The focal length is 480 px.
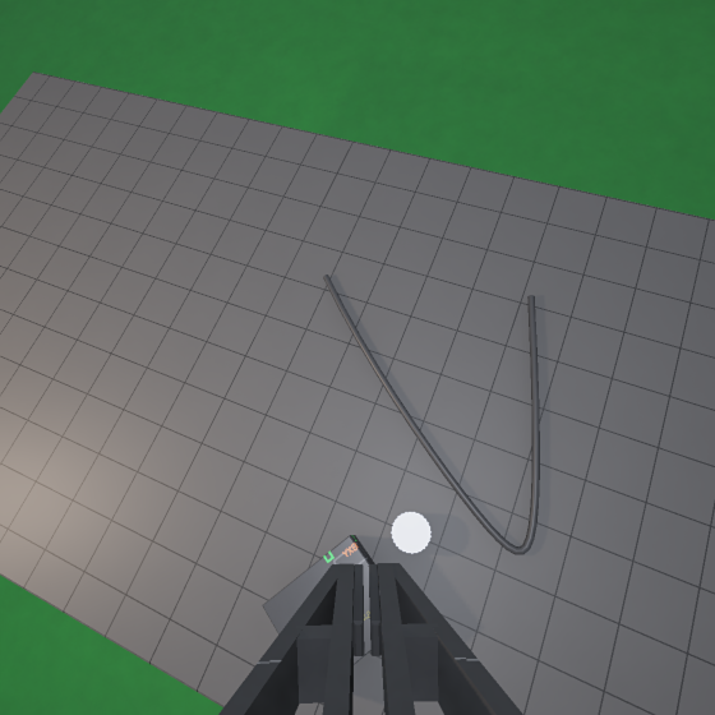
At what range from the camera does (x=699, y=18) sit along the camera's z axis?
4.986 ft

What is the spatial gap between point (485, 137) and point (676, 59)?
636 mm

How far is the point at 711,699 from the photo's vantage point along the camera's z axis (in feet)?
1.05

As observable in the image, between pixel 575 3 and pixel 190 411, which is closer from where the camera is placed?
pixel 190 411

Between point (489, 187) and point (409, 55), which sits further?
point (409, 55)

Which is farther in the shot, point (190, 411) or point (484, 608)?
point (190, 411)

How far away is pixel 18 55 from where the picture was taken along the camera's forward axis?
76.82 inches

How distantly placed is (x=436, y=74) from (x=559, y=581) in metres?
1.67

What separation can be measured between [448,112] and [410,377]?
1386mm

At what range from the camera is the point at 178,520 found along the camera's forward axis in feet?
1.35

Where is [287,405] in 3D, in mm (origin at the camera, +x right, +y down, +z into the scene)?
(-63, 43, 433)

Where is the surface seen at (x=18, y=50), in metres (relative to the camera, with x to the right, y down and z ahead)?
(-1.393, -1.262, 1.963)

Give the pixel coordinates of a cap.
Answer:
[411, 533]

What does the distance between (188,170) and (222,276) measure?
0.505ft

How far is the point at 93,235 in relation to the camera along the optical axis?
535 millimetres

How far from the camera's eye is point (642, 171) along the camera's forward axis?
1.36 m

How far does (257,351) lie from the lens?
0.46 meters

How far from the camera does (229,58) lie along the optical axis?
1767mm
